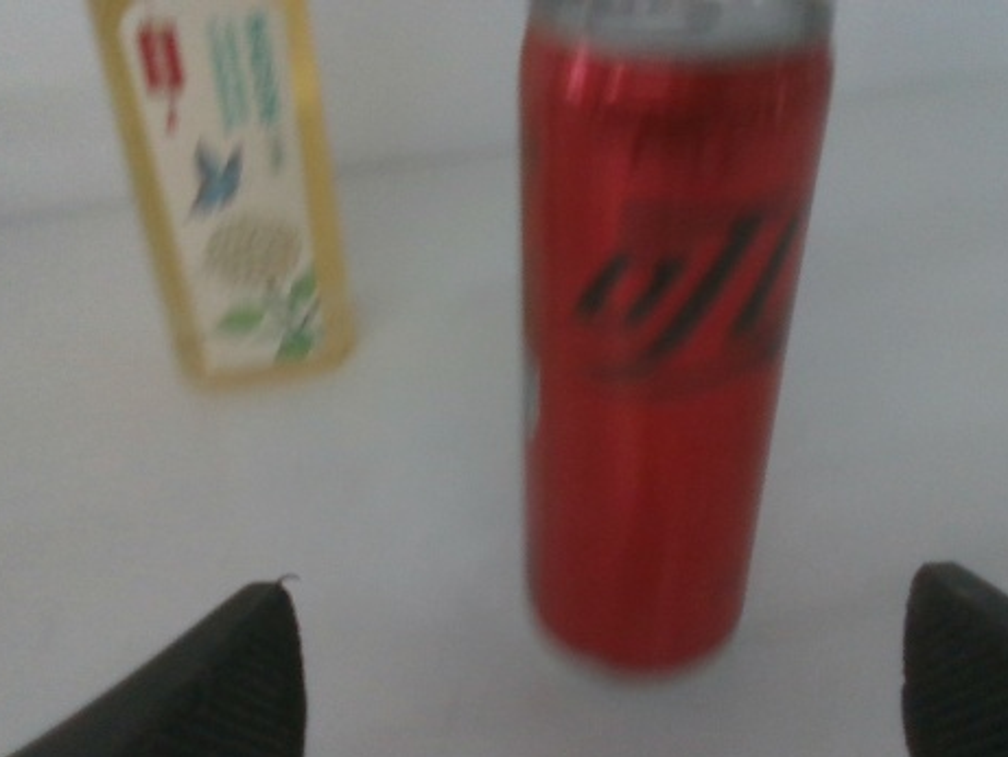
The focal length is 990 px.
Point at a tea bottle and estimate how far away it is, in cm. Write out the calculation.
Location: (241, 187)
Endpoints: (135, 199), (331, 166)
Size in the image = sqrt((331 - 135)^2 + (199 - 166)^2) = 199 px
Physical size: about 5.9 cm
Distance from the camera = focal length * physical size / size in the image = 990 * 5.9 / 199 = 29.4 cm
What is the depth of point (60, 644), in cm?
24.9
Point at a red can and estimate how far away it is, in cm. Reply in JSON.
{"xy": [674, 329], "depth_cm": 17.9}
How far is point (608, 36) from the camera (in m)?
0.17
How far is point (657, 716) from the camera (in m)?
0.23
